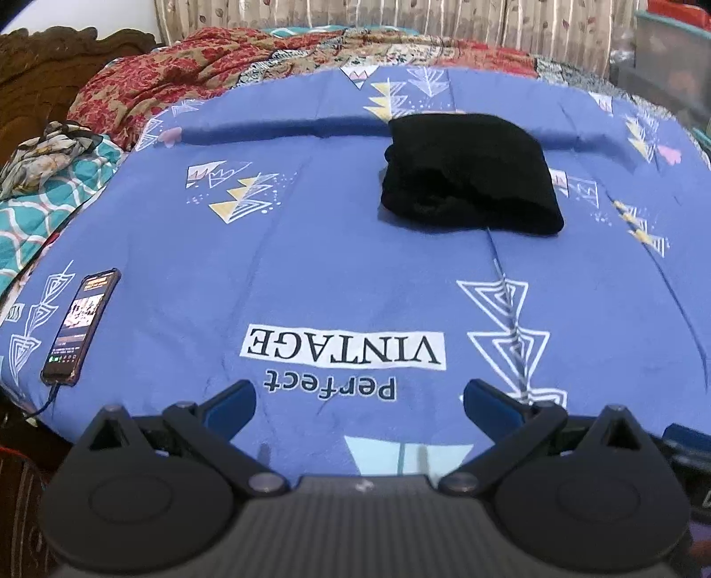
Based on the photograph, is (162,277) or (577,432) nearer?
(577,432)

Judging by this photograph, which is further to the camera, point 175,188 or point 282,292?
point 175,188

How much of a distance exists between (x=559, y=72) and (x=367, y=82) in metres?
0.600

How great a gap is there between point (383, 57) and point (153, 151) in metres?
0.569

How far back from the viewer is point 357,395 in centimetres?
24.1

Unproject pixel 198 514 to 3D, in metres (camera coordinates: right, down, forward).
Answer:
(-0.031, 0.039, 0.047)

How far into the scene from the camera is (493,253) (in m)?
0.341

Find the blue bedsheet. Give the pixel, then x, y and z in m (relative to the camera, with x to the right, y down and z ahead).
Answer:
[311,276], at (-0.052, -0.029, 0.322)

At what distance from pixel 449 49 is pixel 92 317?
974mm

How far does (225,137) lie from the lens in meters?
0.579

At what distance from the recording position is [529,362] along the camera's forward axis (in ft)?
0.816

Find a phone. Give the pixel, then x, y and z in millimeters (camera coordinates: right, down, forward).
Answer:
(82, 327), at (-323, 24, 276)

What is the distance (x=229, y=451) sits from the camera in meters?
0.070

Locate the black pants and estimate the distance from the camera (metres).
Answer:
(467, 178), 0.344 metres

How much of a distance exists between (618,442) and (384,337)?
21.2cm

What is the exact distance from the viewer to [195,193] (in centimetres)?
44.7

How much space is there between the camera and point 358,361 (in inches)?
10.25

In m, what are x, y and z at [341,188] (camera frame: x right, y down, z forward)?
(-0.033, -0.160, 0.432)

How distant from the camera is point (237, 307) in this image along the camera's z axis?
295 mm

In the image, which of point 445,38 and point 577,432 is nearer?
point 577,432
